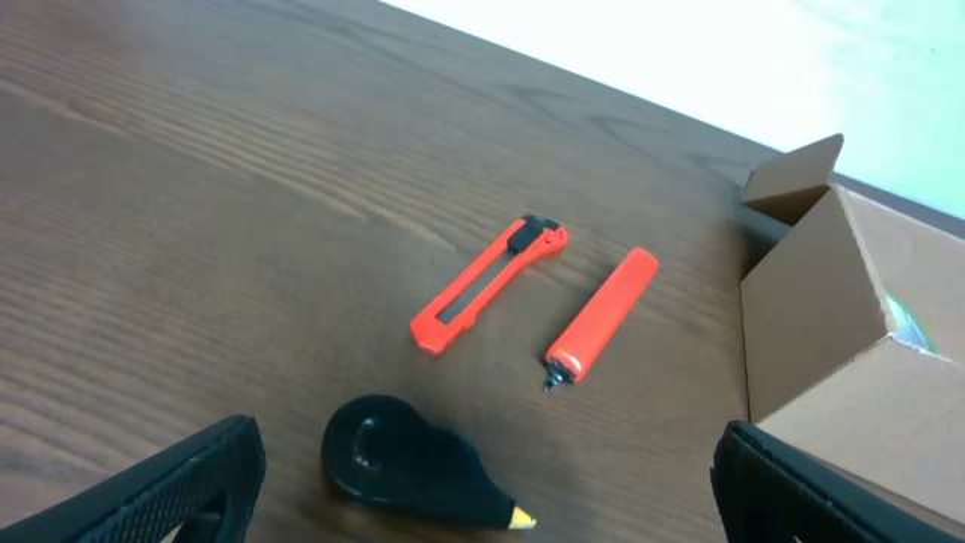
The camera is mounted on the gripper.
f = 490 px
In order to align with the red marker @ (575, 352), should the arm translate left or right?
Right
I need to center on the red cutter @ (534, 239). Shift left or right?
Right
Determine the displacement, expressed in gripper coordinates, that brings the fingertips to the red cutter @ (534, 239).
3.2 cm right, then 5.1 cm down, then 23.2 cm forward
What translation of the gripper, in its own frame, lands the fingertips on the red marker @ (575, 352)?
4.6 cm right, then 7.6 cm down, then 13.9 cm forward
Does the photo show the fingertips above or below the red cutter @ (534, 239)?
Below
